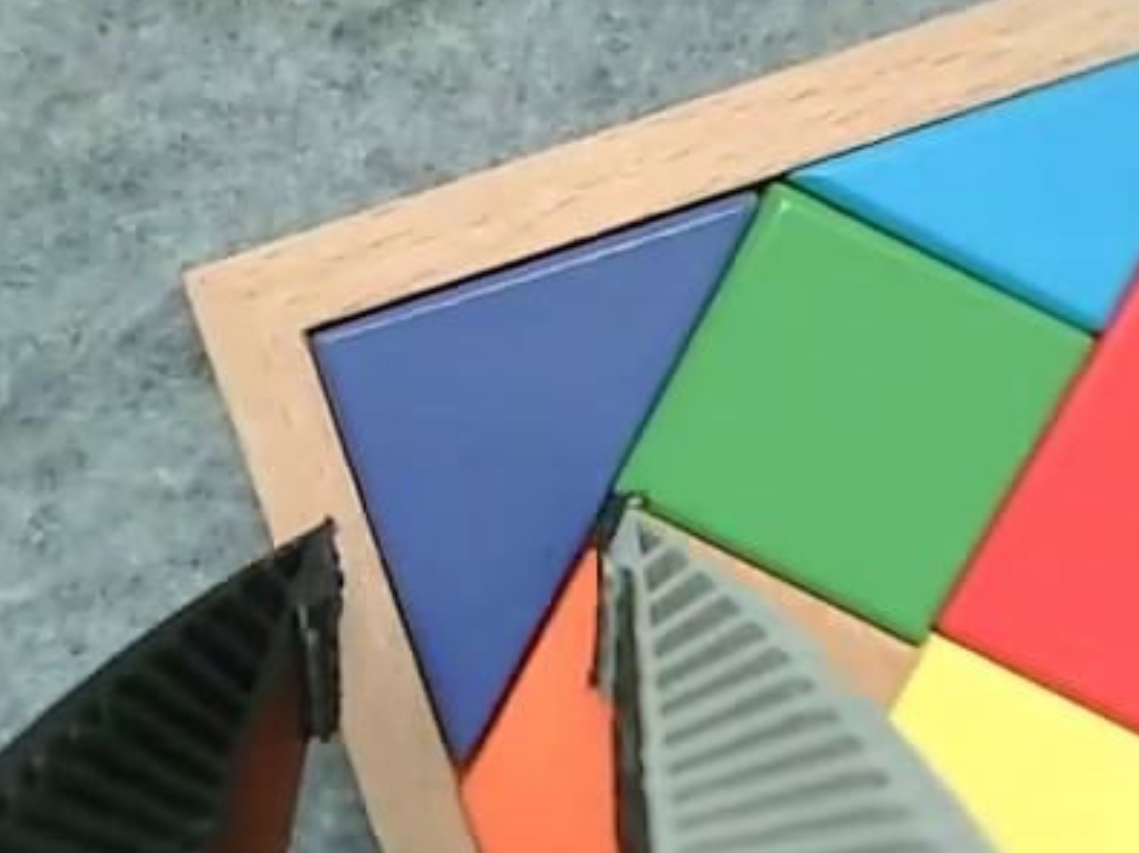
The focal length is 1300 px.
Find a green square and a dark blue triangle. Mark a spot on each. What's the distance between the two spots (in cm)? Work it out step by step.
Green square: at (843, 402), depth: about 13.0 cm
Dark blue triangle: at (497, 402), depth: about 13.2 cm
Offset in the image plane: about 3.4 cm
Depth offset = 13.2 - 13.0 = 0.2 cm
Straight-line distance = sqrt(offset in the image plane^2 + depth offset^2) = sqrt(3.4^2 + 0.2^2) = 3.4 cm
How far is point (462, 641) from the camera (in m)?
0.14
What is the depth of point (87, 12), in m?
0.14
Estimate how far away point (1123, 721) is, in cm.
13.2
